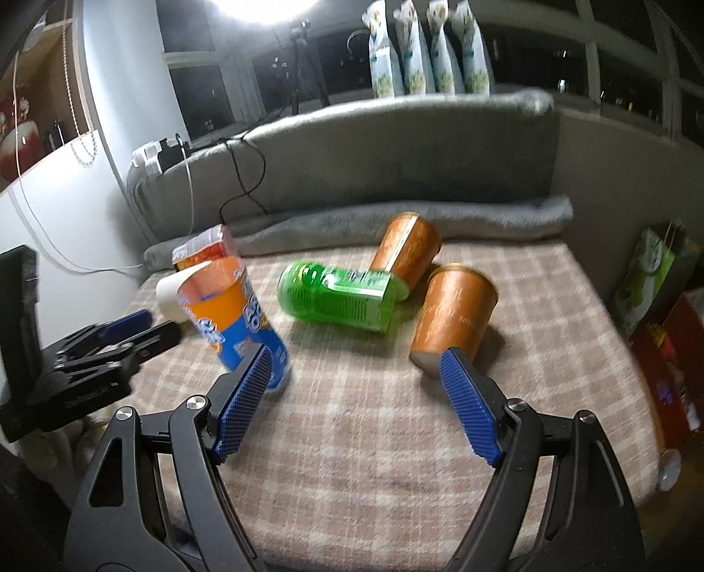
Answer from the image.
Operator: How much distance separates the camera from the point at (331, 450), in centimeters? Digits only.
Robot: 19.0
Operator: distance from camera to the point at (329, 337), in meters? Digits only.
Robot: 0.291
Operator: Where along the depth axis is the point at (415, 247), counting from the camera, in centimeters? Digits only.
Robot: 29.2
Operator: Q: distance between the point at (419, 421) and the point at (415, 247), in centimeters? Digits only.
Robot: 18.0
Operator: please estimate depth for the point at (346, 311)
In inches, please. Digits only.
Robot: 10.2
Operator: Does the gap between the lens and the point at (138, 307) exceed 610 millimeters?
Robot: No.
